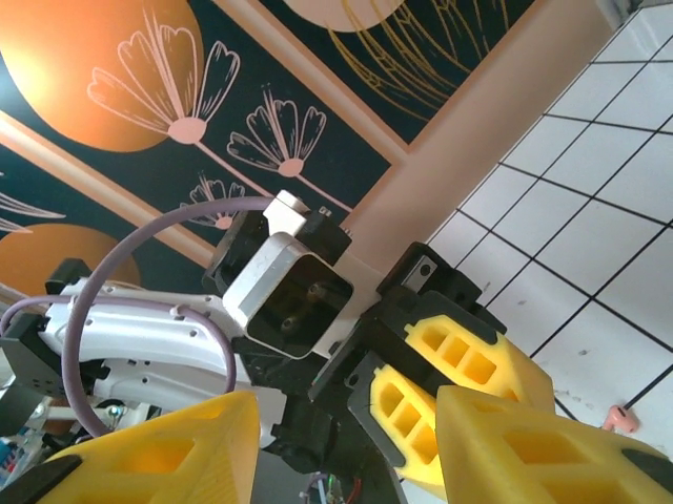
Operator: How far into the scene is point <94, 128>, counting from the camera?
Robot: 0.61 m
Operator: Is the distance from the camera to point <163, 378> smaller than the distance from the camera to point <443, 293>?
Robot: Nope
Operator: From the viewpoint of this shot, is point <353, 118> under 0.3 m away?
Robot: Nope
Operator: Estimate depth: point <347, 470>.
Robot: 0.51 m
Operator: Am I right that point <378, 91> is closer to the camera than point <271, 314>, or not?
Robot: Nope
